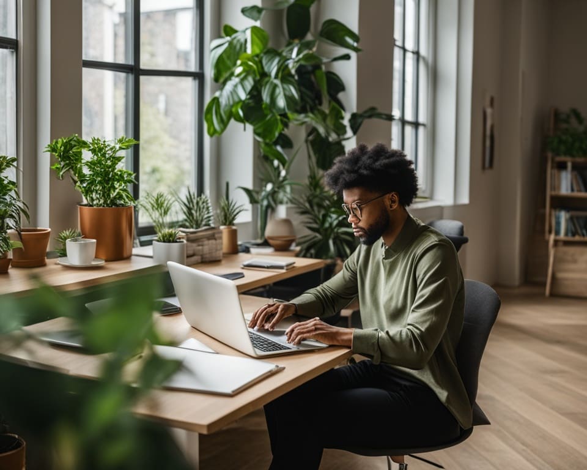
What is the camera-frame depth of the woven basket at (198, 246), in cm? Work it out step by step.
Edges: (181, 235), (221, 235)
Physical size across the line of sight ≈ 18.9 cm
Size in pixels = 221 - 181 = 40 px
Focal length ≈ 700 px
Depth = focal length · physical size / size in pixels = 700 · 18.9 / 40 = 330.7 cm
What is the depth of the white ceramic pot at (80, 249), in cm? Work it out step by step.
Edges: (65, 250), (95, 250)
Physical size across the line of sight ≈ 11.5 cm
Size in pixels = 95 - 65 = 30 px
Depth = focal length · physical size / size in pixels = 700 · 11.5 / 30 = 268.3 cm
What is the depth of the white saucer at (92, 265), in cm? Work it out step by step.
Edges: (56, 261), (105, 263)
Physical size across the line of sight ≈ 19.1 cm
Size in pixels = √((105 - 56)² + (263 - 261)²) = 49 px
Depth = focal length · physical size / size in pixels = 700 · 19.1 / 49 = 272.9 cm
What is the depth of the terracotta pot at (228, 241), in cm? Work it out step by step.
Edges: (228, 225), (230, 254)
Physical size across the line of sight ≈ 14.8 cm
Size in pixels = √((230 - 228)² + (254 - 225)²) = 29 px
Depth = focal length · physical size / size in pixels = 700 · 14.8 / 29 = 357.2 cm
